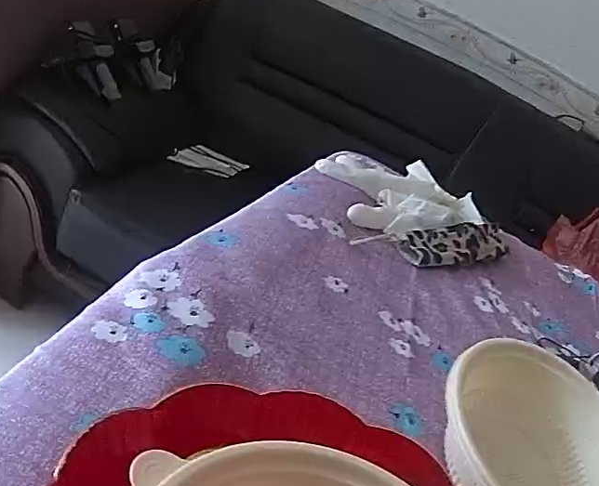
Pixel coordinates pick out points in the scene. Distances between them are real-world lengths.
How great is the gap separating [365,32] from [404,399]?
139.3 centimetres

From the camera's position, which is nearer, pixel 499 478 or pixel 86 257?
pixel 499 478

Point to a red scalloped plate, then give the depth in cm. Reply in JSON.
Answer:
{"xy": [241, 418], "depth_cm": 23.0}

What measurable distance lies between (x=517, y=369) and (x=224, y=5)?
145.8cm

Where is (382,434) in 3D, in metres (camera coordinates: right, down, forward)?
(0.039, 0.087, 0.250)

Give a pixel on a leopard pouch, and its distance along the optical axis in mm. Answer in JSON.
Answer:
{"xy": [452, 243], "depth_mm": 558}

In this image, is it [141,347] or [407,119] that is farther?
[407,119]

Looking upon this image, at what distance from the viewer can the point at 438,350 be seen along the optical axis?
0.42 m

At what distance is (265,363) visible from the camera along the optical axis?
31.9cm

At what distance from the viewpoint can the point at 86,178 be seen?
1170 millimetres

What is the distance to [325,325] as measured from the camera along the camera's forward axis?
1.236 feet

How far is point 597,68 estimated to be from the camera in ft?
4.98

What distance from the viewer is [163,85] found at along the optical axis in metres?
1.42

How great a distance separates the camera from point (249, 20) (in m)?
1.53

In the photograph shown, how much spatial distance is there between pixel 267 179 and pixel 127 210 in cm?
45.9

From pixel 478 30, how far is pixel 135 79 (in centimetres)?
99.0

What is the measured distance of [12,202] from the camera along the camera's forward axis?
1.22 meters

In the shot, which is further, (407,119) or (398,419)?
(407,119)

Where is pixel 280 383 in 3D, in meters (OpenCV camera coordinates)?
(-0.011, 0.078, 0.311)
